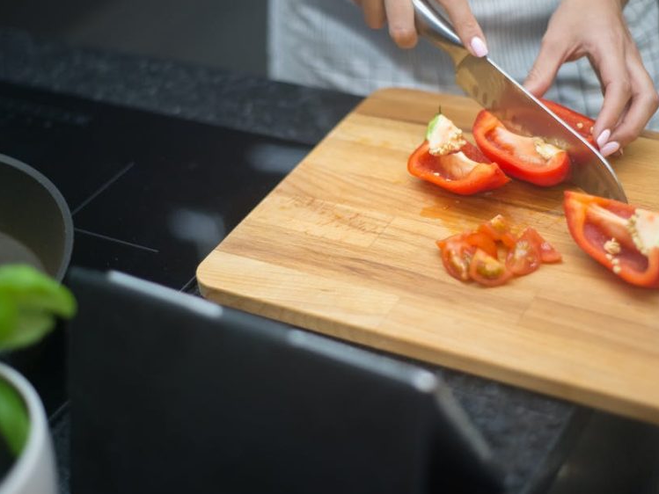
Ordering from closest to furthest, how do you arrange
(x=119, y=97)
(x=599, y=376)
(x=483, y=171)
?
(x=599, y=376)
(x=483, y=171)
(x=119, y=97)

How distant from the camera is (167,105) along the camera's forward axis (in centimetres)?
137

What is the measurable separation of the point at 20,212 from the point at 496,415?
49 cm

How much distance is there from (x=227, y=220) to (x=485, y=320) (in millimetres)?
375

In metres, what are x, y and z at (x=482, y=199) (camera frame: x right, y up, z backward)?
(0.18, 0.06, -1.06)

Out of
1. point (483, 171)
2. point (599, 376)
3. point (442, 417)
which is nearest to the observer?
point (442, 417)

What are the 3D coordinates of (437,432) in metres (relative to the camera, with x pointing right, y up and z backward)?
(0.07, -0.12, -0.59)

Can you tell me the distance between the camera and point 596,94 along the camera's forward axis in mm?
1394

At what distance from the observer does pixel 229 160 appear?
1214 millimetres

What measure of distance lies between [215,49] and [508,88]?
2.30 meters

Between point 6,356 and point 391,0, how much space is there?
69cm

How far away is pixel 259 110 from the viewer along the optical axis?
4.37 ft

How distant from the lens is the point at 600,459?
2.77ft

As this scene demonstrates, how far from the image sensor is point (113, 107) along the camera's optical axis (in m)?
1.36

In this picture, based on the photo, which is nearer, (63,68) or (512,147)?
(512,147)

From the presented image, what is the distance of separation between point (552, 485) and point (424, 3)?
2.09 feet

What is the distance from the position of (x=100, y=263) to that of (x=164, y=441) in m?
0.39

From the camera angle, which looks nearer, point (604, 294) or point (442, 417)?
point (442, 417)

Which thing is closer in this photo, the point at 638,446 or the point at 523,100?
the point at 638,446

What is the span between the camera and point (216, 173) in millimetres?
1191

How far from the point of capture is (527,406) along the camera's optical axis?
2.59ft

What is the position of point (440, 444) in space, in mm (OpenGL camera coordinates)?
(72, -129, -599)

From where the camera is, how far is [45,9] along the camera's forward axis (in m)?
3.15
